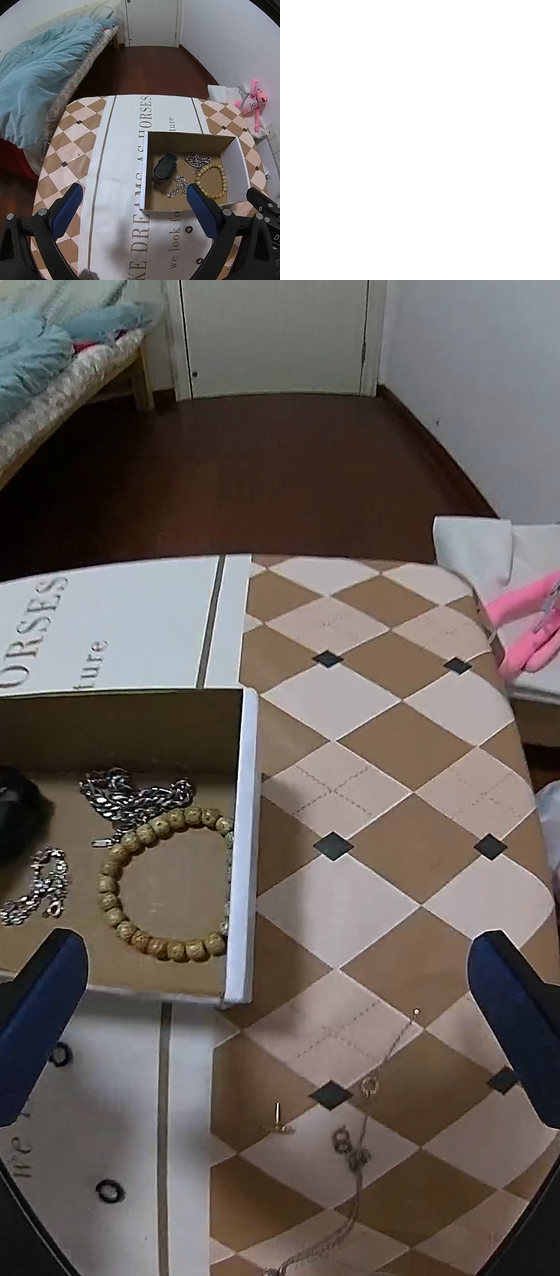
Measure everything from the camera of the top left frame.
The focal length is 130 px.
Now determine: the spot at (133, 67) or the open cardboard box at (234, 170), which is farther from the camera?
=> spot at (133, 67)
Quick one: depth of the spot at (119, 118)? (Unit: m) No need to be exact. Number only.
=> 0.32
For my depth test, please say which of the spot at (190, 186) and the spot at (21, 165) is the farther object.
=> spot at (21, 165)
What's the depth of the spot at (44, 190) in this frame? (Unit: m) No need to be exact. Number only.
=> 0.22
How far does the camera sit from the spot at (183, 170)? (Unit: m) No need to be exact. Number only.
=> 0.25
